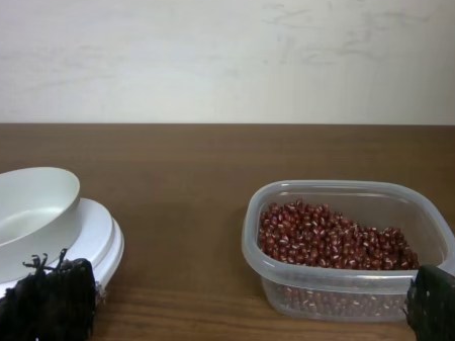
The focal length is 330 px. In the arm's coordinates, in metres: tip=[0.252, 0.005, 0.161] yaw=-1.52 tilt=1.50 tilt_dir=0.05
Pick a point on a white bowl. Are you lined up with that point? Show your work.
White bowl: at (7, 219)
Where the gripper would land if it went straight down: below the picture
Gap right in the picture ≈ -0.254 m
Gap up in the picture ≈ 0.187 m
Picture right, in the arm's axes = (cos(yaw), sin(yaw)) = (cos(-1.52), sin(-1.52)) = (0.051, -0.999)
Picture up, in the arm's axes = (-sin(yaw), cos(yaw)) = (0.999, 0.051)
Move = gap right × picture right + gap up × picture up = -0.254 × (0.051, -0.999) + 0.187 × (0.999, 0.051) = (0.174, 0.263) m
Target = tip + move = (0.252, 0.005) + (0.174, 0.263) = (0.426, 0.268) m
Distance to move = √(0.174² + 0.263²) = 0.315 m
Lined up (within 0.02 m)? 0.315 ≥ 0.02, so no
